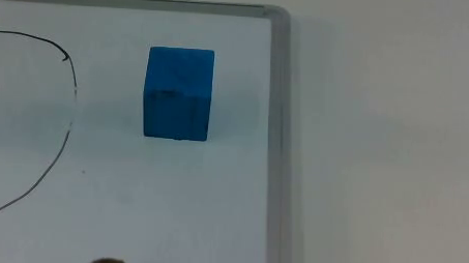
[INFO] width of the blue cube at pixel <180, 74>: 0.047 meters.
[INFO] the blue cube at pixel <180, 74> length estimate: 0.068 meters.
